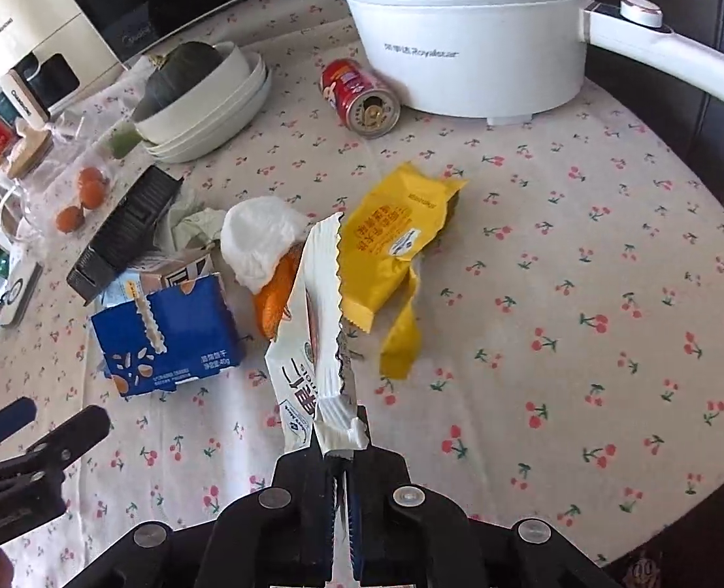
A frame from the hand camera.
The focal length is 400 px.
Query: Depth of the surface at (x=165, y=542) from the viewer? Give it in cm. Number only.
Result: 5.9
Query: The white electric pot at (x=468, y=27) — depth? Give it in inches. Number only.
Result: 9.3
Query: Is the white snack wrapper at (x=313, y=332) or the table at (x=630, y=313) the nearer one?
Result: white snack wrapper
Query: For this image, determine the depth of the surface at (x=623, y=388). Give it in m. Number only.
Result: 0.176
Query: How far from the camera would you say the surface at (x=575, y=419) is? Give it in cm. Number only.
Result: 17.6
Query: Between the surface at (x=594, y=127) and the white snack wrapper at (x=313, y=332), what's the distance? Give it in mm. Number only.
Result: 315
